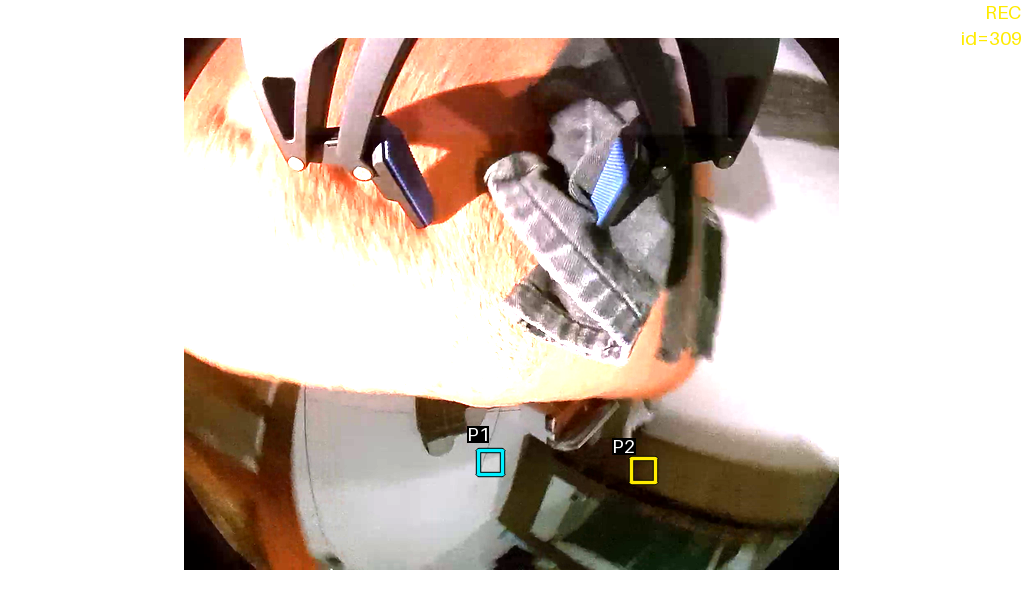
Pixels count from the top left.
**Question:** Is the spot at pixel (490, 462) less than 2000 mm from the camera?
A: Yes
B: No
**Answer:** A

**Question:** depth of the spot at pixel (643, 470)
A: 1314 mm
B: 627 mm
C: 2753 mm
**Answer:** B

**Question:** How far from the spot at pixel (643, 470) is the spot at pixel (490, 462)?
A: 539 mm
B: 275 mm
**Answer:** A

